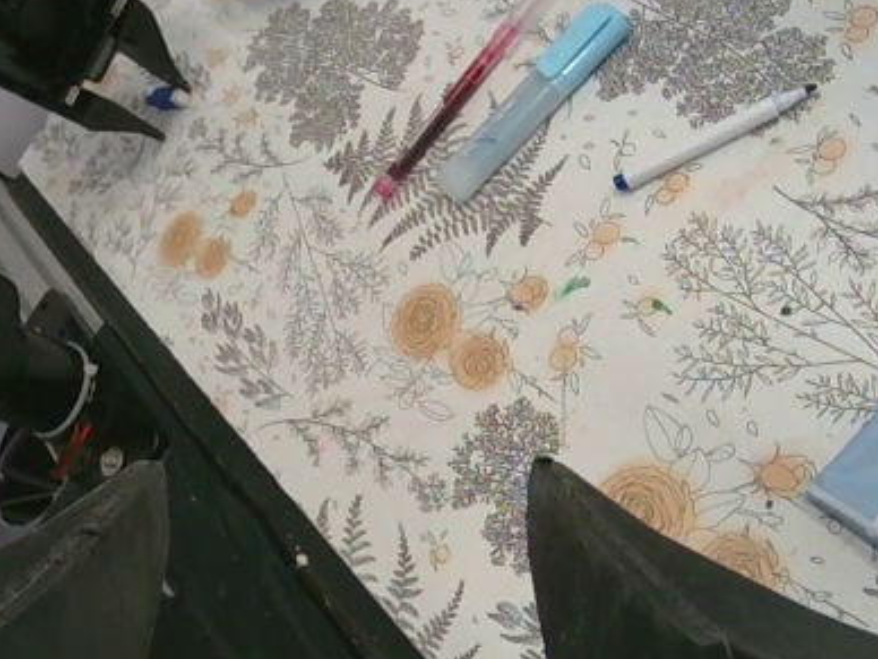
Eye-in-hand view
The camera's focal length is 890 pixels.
If something were placed exactly halfway between the white pen seen at (765,112) and the light-blue marker seen at (598,28), would it appear to the left of the white pen seen at (765,112)? Answer: yes
Suppose the white pen seen at (765,112) gets flicked horizontally so it crosses the whole picture before leaving. Does it go left or right? Answer: left
